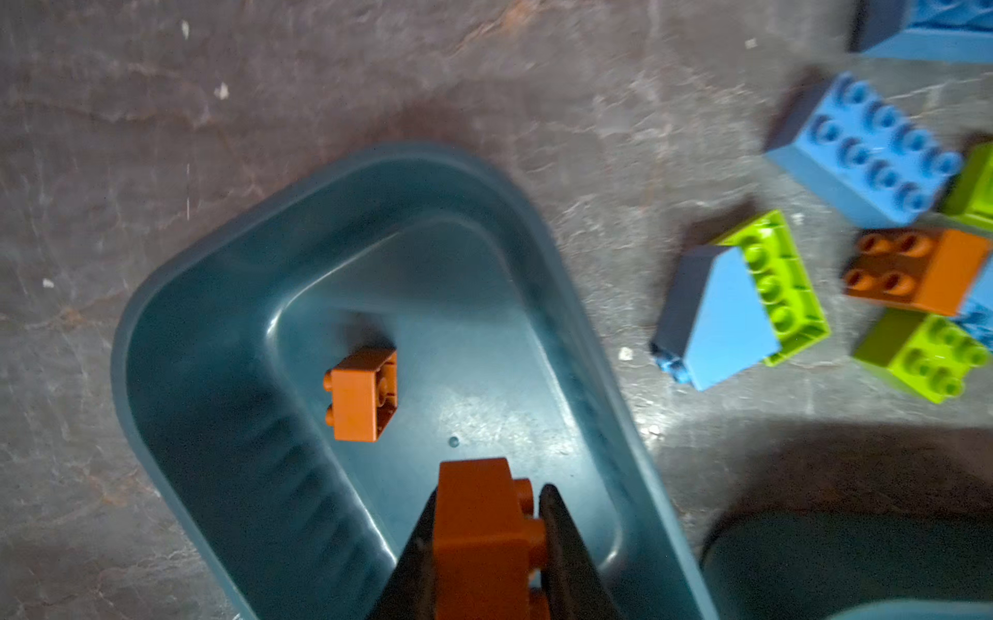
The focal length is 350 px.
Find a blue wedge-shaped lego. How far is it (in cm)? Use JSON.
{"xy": [715, 334], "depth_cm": 15.0}
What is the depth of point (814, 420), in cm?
18.8
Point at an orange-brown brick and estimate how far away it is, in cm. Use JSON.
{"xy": [891, 276], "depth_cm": 15.3}
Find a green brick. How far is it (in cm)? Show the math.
Location: (763, 237)
Edges: (745, 223), (800, 351)
Size in the image = sqrt((800 - 745)^2 + (351 - 223)^2) = 139 px
True size ≈ 6.5 cm
Distance from the camera = focal length * true size / size in the image = 350 * 6.5 / 139 = 16.4 cm
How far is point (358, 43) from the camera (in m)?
0.163
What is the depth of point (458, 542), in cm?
7.0
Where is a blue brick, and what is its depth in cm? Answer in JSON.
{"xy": [849, 147], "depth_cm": 14.9}
